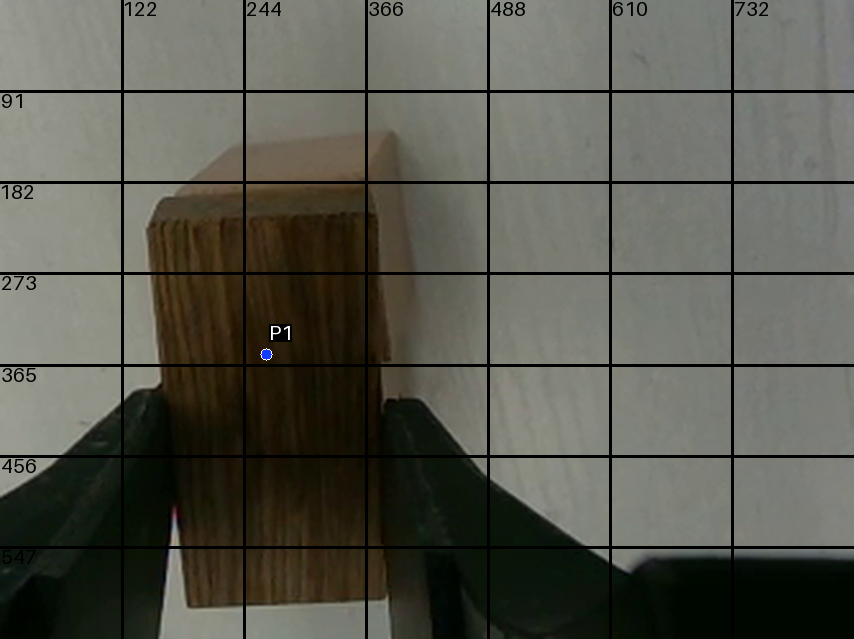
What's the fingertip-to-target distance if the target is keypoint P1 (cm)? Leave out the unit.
2.4

